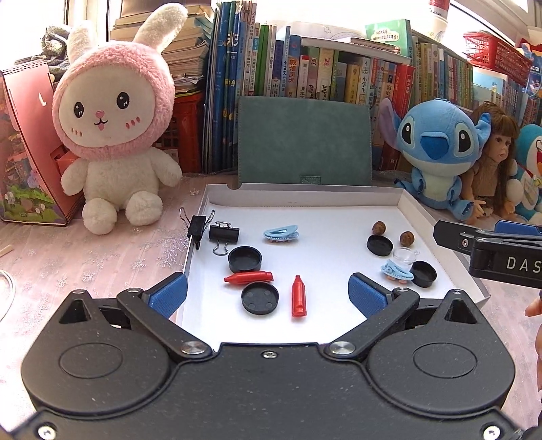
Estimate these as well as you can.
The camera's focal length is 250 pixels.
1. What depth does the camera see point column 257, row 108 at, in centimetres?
Approx. 35.3 centimetres.
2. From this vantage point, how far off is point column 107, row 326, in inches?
Approx. 2.4 inches.
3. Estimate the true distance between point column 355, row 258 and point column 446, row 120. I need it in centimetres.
Approx. 25.0 centimetres.
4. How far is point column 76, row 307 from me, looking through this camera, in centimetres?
Approx. 7.1 centimetres.
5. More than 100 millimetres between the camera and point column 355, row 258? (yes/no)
Yes.
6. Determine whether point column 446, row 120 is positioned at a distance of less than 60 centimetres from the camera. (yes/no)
Yes.
